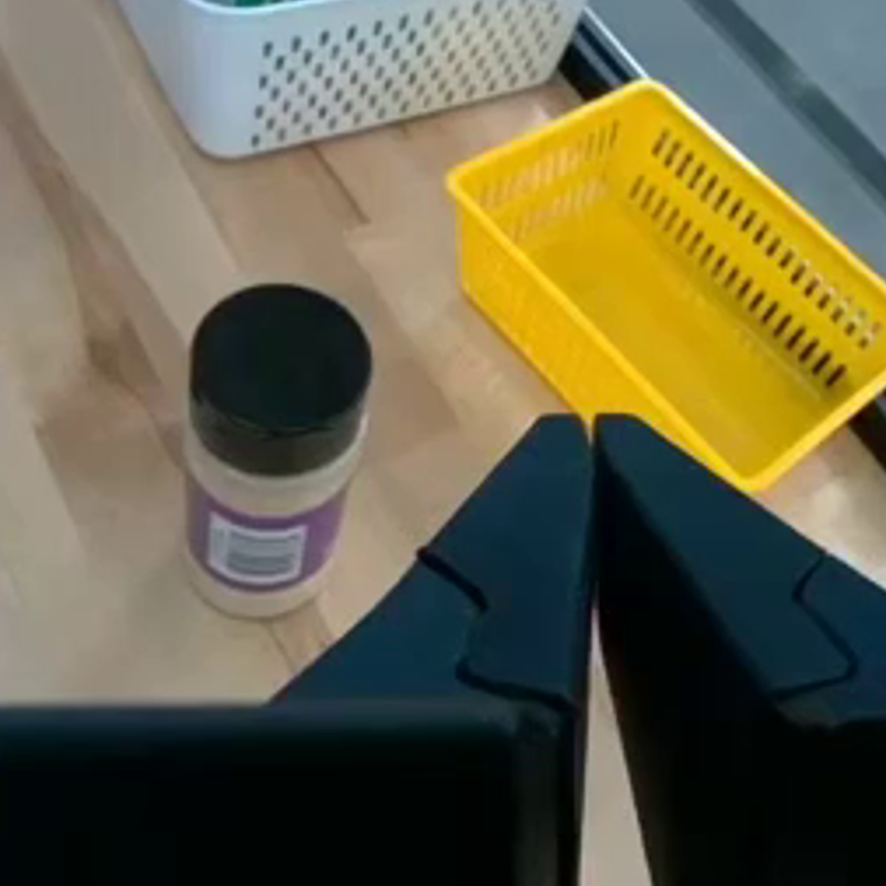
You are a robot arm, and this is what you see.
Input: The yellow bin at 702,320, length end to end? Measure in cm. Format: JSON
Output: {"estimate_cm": 16.0}
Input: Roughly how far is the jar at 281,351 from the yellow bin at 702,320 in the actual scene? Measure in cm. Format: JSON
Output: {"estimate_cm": 22.0}
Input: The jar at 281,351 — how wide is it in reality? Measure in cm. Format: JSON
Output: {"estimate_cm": 4.3}
